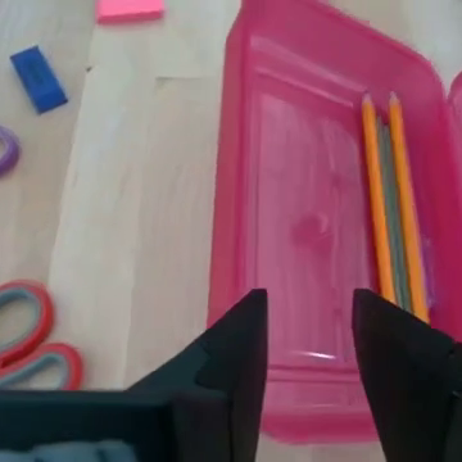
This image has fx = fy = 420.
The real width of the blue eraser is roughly 2 cm.
